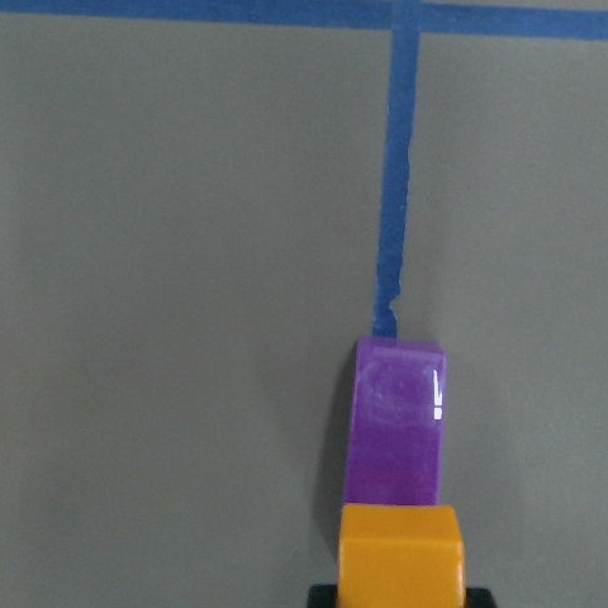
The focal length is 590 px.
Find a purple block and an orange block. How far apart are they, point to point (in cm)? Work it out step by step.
Purple block: pixel (397, 412), depth ≈ 19.3 cm
Orange block: pixel (399, 551), depth ≈ 14.5 cm
Gap across the image ≈ 2.6 cm
Depth gap = 19.3 − 14.5 = 4.8 cm
Total distance = √(gap across the image² + depth gap²) = √(2.6² + 4.8²) = 5.5 cm
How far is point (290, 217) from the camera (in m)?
0.217
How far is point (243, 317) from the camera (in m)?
0.222
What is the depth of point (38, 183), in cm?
21.8
